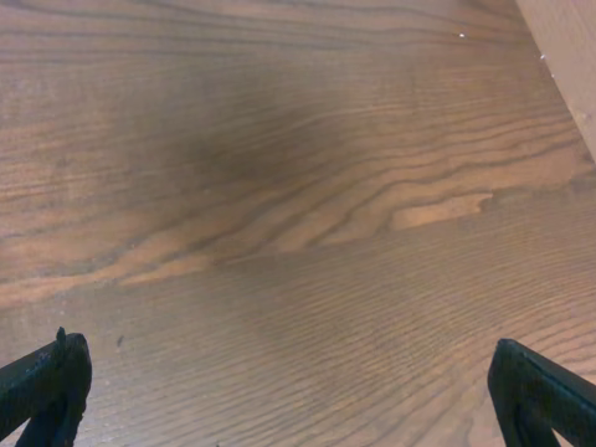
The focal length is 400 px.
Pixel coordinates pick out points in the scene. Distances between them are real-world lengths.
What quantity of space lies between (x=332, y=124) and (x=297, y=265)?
0.455ft

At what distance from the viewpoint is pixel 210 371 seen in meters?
0.280

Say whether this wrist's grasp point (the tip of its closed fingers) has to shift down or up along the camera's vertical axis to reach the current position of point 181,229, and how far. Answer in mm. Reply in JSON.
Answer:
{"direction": "up", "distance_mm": 30}

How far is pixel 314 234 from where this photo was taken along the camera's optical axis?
1.095 ft

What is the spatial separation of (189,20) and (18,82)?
0.154 meters

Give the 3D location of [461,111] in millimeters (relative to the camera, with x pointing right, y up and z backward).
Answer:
(171, 118, -423)

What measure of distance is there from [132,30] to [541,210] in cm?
42.7

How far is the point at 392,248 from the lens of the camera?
34.9cm

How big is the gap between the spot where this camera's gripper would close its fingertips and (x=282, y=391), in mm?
212

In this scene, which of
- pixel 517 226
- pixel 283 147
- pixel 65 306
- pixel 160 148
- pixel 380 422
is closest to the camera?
pixel 65 306

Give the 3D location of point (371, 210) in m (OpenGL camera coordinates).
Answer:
(0.065, 0.011, -0.356)

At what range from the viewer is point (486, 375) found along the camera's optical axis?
13.20 inches

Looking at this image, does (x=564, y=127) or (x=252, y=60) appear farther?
(x=564, y=127)

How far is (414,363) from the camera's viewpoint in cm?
32.2

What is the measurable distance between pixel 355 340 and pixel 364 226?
0.314 feet

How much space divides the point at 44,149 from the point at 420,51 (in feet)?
1.230

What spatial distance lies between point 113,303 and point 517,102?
1.488 feet

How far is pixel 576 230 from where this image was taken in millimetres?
414

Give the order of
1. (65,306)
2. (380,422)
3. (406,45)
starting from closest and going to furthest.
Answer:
(65,306)
(380,422)
(406,45)

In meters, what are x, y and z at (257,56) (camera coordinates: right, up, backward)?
(-0.038, 0.157, -0.376)

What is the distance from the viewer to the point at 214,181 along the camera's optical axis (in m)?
0.324

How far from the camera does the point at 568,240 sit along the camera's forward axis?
0.406 meters

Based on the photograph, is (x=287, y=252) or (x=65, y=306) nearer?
(x=65, y=306)

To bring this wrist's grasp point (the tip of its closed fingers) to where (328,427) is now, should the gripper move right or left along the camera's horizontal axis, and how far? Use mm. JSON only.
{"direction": "right", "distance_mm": 24}

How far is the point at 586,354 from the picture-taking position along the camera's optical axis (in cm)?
36.9

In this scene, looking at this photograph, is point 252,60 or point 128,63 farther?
point 252,60

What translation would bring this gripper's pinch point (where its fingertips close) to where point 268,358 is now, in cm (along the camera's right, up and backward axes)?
(-1.9, -6.4, -19.8)
